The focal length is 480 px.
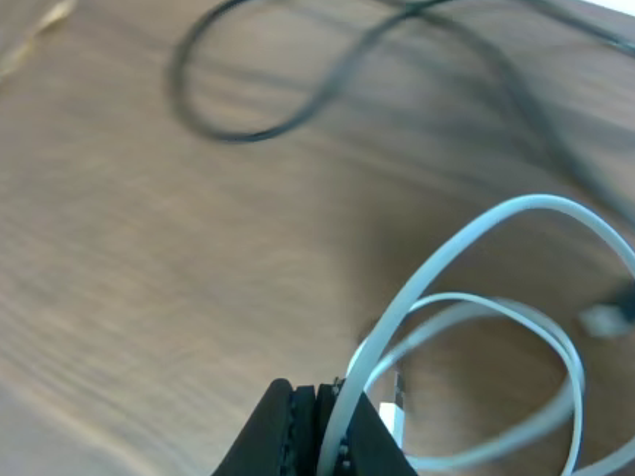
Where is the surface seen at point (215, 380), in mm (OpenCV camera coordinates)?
(-51, 71, 237)

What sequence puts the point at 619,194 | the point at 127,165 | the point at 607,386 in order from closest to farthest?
the point at 607,386 < the point at 619,194 < the point at 127,165

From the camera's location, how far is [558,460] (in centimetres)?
21.0

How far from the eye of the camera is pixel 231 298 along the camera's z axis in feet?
0.82

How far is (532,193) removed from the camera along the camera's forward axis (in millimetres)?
250

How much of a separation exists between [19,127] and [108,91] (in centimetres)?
6.1

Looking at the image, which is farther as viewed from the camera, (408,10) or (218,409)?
(408,10)

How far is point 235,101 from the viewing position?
0.947 ft

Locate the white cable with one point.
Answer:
(543, 333)

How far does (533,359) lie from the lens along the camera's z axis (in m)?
0.23

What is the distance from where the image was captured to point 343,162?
268 millimetres

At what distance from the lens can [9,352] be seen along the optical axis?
0.829ft

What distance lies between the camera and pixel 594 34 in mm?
278

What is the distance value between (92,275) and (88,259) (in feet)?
0.03

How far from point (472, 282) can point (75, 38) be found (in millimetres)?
300

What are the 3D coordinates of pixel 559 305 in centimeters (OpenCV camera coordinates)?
(11.8, 3.3, 23.1)

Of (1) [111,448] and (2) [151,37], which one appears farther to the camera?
(2) [151,37]

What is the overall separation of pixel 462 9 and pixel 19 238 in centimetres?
30.0
